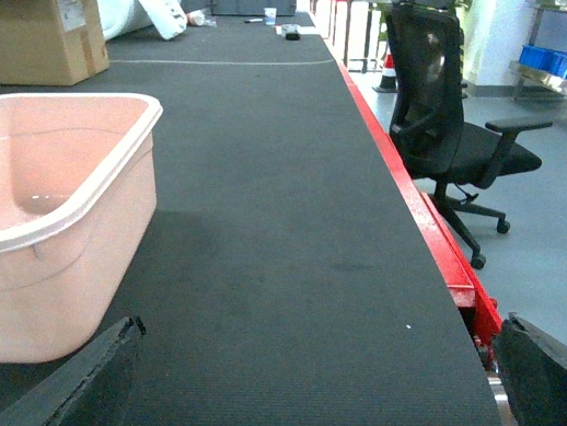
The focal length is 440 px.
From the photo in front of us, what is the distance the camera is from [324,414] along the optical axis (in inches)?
13.03

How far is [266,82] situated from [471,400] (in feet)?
3.472

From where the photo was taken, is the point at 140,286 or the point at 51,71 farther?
the point at 51,71

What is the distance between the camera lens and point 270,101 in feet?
3.516

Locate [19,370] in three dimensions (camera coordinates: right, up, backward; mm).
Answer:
(-216, -129, -349)

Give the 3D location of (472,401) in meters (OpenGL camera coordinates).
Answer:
(0.147, -0.147, -0.338)

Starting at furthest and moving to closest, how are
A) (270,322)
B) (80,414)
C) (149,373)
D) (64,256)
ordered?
(270,322)
(149,373)
(64,256)
(80,414)

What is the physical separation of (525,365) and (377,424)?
272 mm

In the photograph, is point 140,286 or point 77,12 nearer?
point 140,286

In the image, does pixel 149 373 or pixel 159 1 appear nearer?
pixel 149 373

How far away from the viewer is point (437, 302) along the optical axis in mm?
431

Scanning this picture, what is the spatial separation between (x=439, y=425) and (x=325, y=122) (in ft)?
2.332

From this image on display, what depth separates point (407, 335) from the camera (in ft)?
1.287

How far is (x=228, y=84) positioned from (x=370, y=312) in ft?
3.094

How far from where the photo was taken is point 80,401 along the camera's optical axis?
0.076 metres

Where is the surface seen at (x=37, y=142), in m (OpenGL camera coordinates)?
(-0.303, 0.086, -0.539)

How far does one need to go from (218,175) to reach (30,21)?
0.789m

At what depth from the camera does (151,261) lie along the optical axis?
48.4cm

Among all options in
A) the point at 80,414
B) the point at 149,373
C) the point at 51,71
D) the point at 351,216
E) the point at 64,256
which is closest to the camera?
the point at 80,414

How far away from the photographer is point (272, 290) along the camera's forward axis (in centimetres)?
44.3

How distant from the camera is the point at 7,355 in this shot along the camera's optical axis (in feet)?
1.080

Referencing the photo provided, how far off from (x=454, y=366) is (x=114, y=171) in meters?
0.324

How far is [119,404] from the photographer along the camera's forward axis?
0.090 m
